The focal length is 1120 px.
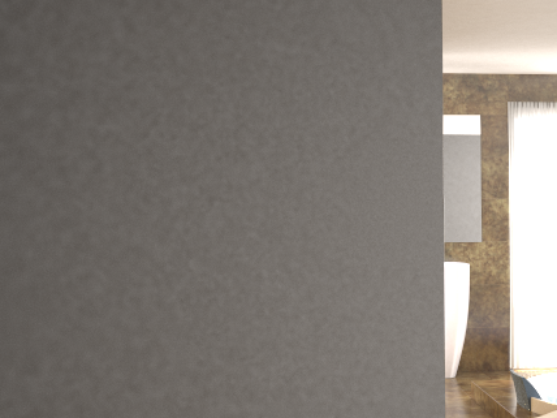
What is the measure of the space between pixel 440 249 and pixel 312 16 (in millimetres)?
1340

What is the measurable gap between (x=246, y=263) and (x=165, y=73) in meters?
1.02

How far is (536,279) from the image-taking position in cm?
956

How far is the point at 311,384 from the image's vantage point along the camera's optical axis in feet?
18.6

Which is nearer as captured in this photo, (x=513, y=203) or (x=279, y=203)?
(x=279, y=203)

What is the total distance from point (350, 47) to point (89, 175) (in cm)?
143

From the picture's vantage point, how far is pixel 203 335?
5652 mm

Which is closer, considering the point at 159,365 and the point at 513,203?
the point at 159,365

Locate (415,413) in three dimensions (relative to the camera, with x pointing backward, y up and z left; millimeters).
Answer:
(-5694, -993, -683)

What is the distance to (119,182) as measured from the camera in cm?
563

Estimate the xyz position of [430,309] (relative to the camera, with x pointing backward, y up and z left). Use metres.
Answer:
(-5.69, -0.49, -0.76)

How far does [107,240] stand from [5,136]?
707 mm

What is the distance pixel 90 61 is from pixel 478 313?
499 cm

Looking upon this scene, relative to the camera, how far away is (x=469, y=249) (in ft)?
31.3

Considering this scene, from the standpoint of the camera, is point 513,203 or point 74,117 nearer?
point 74,117

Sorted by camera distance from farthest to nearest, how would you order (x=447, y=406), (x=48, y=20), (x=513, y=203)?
(x=513, y=203) > (x=447, y=406) > (x=48, y=20)

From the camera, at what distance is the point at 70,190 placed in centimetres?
562

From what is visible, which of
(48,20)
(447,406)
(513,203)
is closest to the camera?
(48,20)

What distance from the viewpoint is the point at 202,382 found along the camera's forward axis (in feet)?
18.6

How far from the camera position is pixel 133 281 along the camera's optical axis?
5.64m

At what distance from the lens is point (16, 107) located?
5.60 meters

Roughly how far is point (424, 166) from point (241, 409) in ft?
4.86

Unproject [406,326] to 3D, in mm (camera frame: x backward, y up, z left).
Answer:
(-5689, -573, -641)
